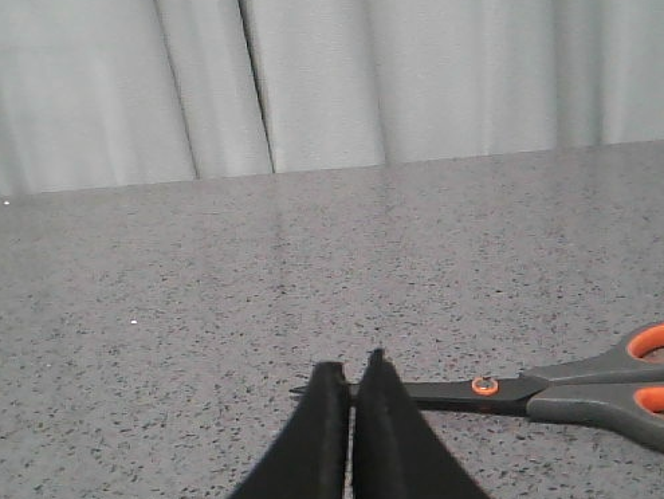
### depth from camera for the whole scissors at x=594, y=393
Approx. 25.4 centimetres.

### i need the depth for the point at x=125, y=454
Approx. 26.6 centimetres.

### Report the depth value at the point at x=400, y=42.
Approx. 58.8 centimetres.

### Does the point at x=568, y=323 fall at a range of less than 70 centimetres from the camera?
Yes.

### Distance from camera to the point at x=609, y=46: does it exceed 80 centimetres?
No.

